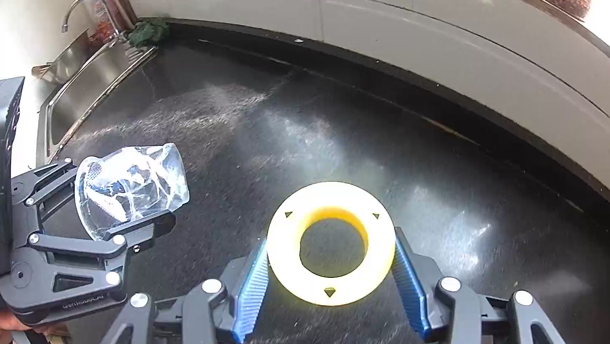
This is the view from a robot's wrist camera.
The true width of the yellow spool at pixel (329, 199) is 5 cm.
